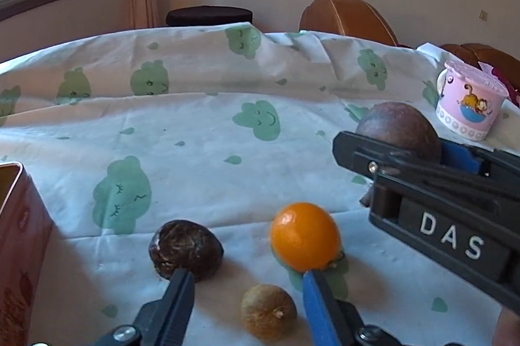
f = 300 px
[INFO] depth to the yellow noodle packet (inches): No yellow noodle packet in this image.
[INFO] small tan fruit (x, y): <268, 310>
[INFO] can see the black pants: No.
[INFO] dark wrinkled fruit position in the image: <185, 249>
